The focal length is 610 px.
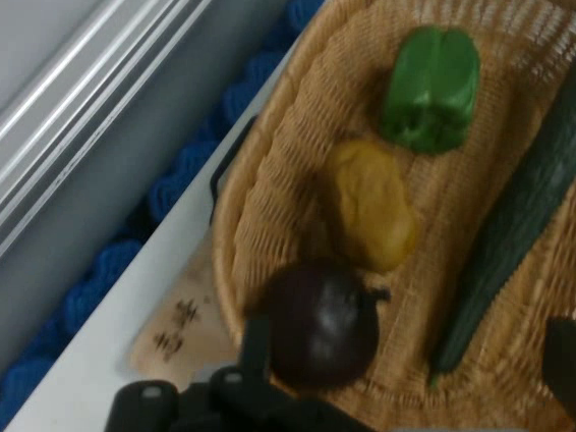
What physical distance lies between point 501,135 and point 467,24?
0.09 meters

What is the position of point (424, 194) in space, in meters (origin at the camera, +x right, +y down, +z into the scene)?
(0.103, -0.016, 0.460)

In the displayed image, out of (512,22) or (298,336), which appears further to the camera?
(512,22)

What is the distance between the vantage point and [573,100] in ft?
1.30

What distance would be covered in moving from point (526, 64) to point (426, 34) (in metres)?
0.10

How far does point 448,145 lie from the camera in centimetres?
45.1

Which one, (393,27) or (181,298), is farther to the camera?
(393,27)

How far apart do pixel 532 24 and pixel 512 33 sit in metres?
0.02

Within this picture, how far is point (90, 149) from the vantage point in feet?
2.08

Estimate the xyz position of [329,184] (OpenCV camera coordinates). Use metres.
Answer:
(0.027, -0.021, 0.408)

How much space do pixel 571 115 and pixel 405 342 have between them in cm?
18.2

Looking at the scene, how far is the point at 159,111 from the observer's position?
28.40 inches

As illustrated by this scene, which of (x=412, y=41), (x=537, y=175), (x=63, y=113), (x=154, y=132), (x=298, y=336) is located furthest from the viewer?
(x=154, y=132)

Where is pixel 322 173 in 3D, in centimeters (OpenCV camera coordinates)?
(2.3, -2.9, 41.9)

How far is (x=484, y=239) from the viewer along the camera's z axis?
0.40 meters

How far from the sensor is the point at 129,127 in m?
0.69

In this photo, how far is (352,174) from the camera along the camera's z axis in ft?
1.32

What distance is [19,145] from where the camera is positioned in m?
0.54

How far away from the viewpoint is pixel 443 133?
443mm

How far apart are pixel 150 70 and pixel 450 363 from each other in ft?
1.42

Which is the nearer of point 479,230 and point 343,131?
point 479,230

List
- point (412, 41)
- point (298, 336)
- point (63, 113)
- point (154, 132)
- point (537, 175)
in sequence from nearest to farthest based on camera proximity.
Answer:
point (298, 336) → point (537, 175) → point (412, 41) → point (63, 113) → point (154, 132)

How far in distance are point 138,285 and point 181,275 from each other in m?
0.03
